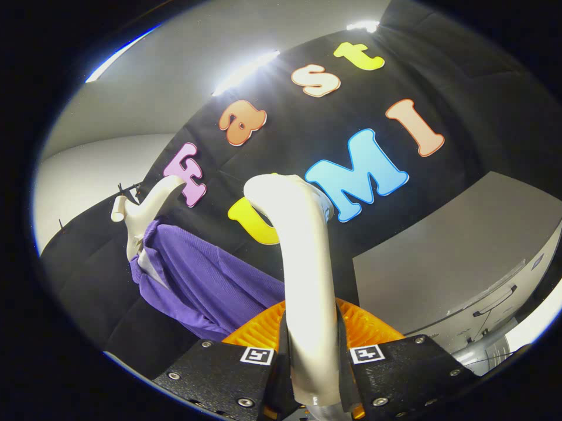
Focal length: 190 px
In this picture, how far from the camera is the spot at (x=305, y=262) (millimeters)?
114 millimeters
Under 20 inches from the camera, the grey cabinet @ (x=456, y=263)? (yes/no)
Yes
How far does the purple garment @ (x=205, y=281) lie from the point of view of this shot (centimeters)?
29.3 centimeters
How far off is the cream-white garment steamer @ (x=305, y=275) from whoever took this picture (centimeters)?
10.9 centimeters
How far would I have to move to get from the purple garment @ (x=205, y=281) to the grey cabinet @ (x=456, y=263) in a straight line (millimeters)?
452 millimeters
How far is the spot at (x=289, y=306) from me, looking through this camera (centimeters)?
10.3 centimeters
